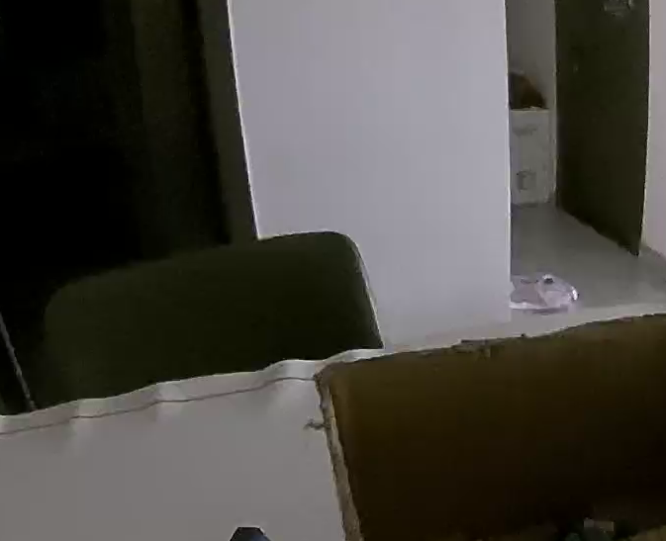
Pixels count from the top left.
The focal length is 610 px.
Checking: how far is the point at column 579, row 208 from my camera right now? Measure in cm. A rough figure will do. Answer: 322
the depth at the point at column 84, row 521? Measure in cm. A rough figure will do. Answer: 43
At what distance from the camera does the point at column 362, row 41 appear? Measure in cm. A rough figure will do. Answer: 124
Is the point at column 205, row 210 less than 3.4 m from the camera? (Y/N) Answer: Y
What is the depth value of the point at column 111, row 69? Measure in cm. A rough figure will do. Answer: 134
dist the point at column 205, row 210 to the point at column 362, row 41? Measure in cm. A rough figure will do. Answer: 56
